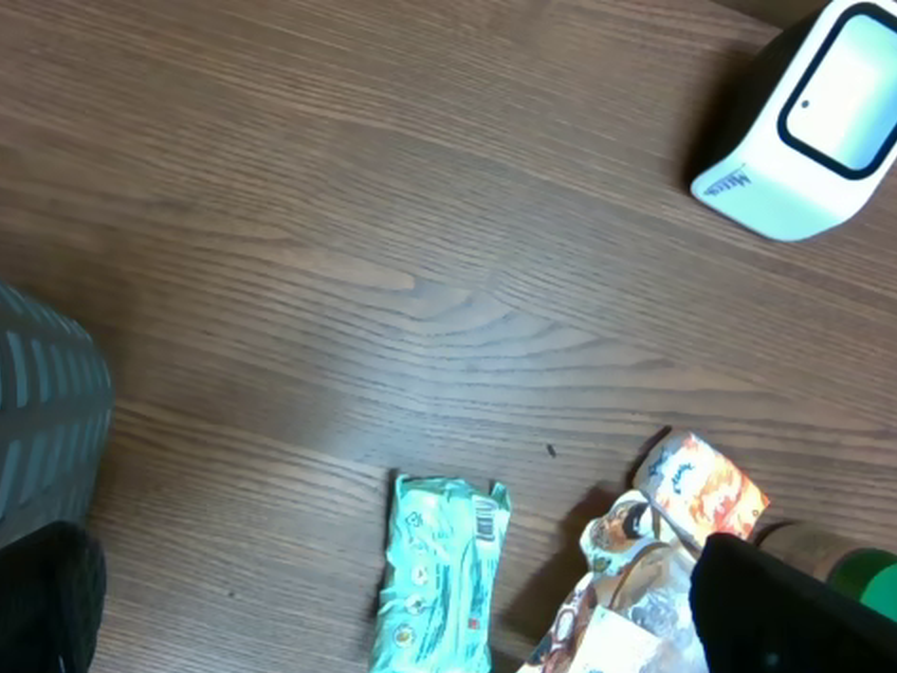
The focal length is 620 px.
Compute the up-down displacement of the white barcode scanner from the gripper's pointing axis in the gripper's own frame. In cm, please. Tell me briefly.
Should be 5.0 centimeters up.

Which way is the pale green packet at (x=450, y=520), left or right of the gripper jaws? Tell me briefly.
Right, no doubt.

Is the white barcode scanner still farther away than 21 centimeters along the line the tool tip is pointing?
Yes

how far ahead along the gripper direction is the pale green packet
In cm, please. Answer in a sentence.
The pale green packet is 21.4 centimeters ahead.

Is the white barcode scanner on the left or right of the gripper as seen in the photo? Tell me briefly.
Should be right.

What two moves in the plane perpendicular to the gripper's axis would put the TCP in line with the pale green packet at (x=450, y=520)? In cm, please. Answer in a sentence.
Go 3.5 centimeters right and 18.5 centimeters down.

